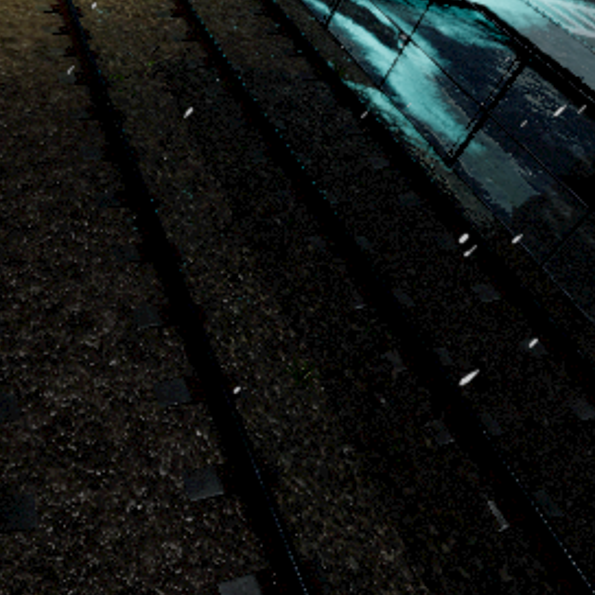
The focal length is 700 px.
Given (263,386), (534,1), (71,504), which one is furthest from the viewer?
(534,1)

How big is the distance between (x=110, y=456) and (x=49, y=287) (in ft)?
5.18

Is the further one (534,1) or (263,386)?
(534,1)

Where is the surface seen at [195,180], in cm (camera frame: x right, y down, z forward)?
(-118, -135, 804)

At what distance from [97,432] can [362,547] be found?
2146mm

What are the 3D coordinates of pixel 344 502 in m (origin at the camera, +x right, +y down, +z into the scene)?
(0.30, 1.53, 6.10)

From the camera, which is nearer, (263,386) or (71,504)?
(71,504)

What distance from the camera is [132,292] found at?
20.9 feet

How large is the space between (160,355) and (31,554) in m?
1.92

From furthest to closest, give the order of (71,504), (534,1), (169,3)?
(534,1), (169,3), (71,504)

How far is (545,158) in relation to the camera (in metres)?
14.1

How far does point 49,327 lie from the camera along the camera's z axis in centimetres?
568

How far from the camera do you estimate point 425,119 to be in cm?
1231

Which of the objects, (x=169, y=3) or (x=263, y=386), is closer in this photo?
(x=263, y=386)

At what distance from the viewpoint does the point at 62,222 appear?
21.4 ft

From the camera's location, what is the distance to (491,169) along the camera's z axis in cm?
1232

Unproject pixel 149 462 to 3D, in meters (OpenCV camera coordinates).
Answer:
(-1.11, 1.19, 5.39)

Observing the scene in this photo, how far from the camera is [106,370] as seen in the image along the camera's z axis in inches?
224

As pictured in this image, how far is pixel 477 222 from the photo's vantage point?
1023 cm

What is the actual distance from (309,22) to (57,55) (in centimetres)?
614

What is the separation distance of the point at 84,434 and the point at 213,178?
3931 mm

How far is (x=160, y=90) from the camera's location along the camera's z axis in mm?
9104

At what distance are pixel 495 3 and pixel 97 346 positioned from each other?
58.3 feet
